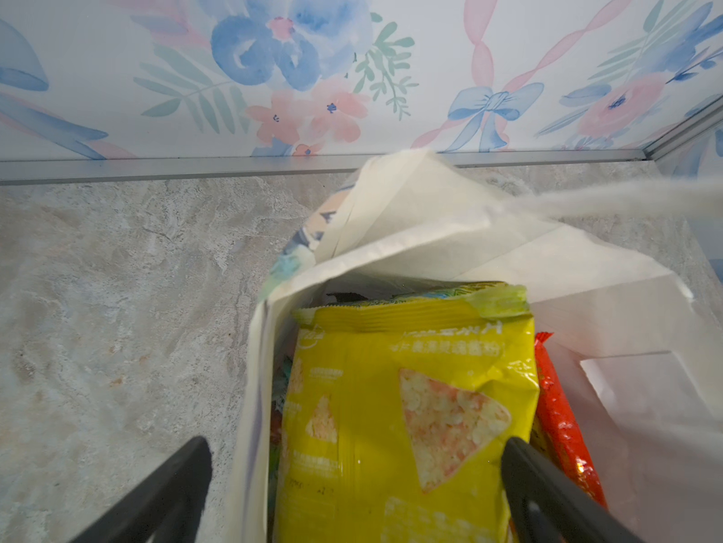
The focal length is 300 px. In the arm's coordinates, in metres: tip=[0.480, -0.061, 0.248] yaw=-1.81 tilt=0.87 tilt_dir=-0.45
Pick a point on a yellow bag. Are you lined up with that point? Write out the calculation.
Yellow bag: pixel (401, 399)
Spot straight below the gripper: (299, 422)
Gap right in the picture ≈ 0.024 m
Gap up in the picture ≈ 0.015 m
Picture right, in the arm's axes = (cos(yaw), sin(yaw)) = (cos(-1.81), sin(-1.81)) = (-0.237, -0.972)
Picture up, in the arm's axes = (-sin(yaw), cos(yaw)) = (0.972, -0.237)
Move = gap right × picture right + gap up × picture up = 0.024 × (-0.237, -0.972) + 0.015 × (0.972, -0.237) = (0.009, -0.027) m
Target = tip + move = (0.480, -0.061) + (0.009, -0.027) = (0.489, -0.088) m
Distance to move = √(0.009² + (-0.027)²) = 0.028 m
Lined up (within 0.02 m)? 0.028 ≥ 0.02, so no
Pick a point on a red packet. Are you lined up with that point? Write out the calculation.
Red packet: pixel (562, 423)
Spot straight below the gripper: (299, 422)
Gap right in the picture ≈ 0.113 m
Gap up in the picture ≈ 0.005 m
Picture right, in the arm's axes = (cos(yaw), sin(yaw)) = (cos(-1.81), sin(-1.81)) = (-0.237, -0.972)
Picture up, in the arm's axes = (-sin(yaw), cos(yaw)) = (0.972, -0.237)
Move = gap right × picture right + gap up × picture up = 0.113 × (-0.237, -0.972) + 0.005 × (0.972, -0.237) = (-0.022, -0.111) m
Target = tip + move = (0.480, -0.061) + (-0.022, -0.111) = (0.458, -0.172) m
Distance to move = √((-0.022)² + (-0.111)²) = 0.113 m
Lined up (within 0.02 m)? 0.113 ≥ 0.02, so no
